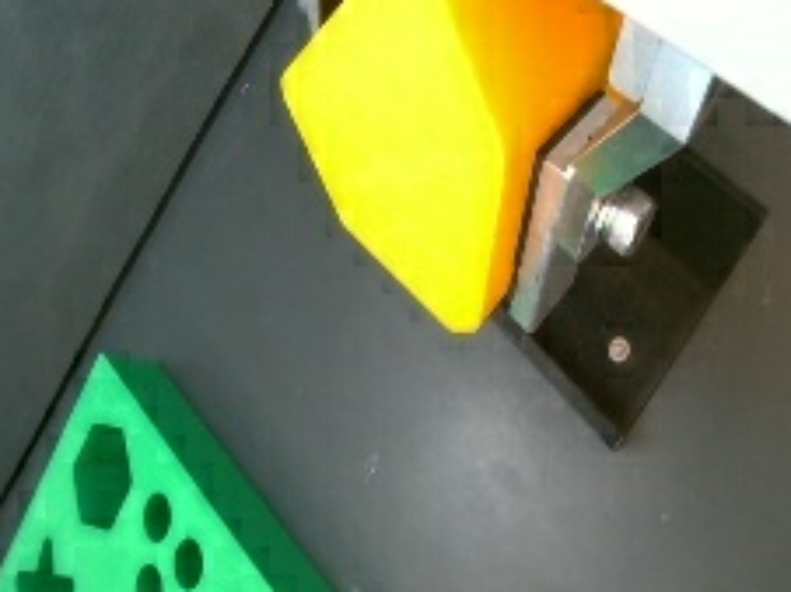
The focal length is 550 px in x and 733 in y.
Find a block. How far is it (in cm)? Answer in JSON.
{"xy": [425, 103], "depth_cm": 11.2}
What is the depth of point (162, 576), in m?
0.322
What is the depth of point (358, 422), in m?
0.343
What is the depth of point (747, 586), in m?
0.257
